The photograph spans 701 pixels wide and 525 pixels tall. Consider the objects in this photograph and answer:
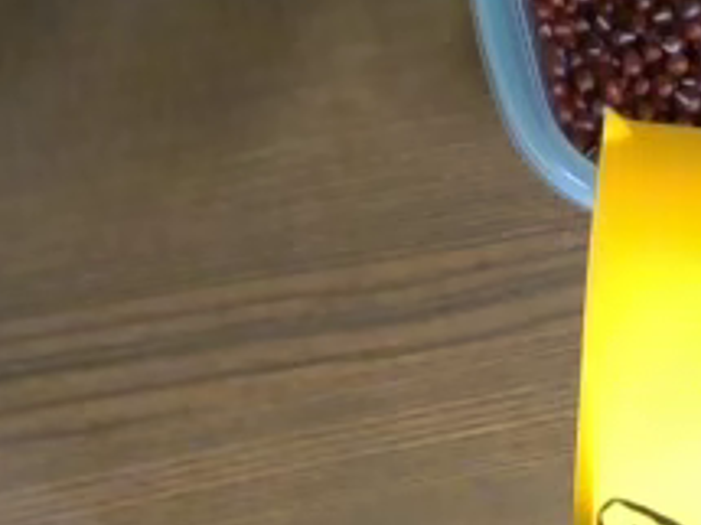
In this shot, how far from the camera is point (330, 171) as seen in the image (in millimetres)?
332

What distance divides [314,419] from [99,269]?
3.13 inches

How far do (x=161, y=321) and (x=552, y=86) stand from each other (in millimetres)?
139

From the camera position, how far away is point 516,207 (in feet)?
1.05

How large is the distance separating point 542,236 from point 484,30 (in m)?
0.09

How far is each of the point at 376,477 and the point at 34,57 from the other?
0.547ft

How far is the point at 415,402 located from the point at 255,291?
5.9 cm

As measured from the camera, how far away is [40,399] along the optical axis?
0.34m

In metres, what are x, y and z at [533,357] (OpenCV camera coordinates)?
(0.055, 0.028, 0.316)

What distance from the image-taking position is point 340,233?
330 mm

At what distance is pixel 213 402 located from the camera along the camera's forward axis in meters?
0.33

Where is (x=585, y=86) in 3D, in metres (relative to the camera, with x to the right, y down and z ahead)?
(0.063, -0.047, 0.276)

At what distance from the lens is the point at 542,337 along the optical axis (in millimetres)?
316

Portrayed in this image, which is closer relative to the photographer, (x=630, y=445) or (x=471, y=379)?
(x=630, y=445)

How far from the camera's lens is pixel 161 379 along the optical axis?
0.34m

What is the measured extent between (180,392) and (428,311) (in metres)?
0.08

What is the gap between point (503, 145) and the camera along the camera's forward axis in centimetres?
32.2

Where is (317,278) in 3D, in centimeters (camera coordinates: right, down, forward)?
(-0.8, 0.5, 33.0)

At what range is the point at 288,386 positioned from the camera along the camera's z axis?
0.33 metres
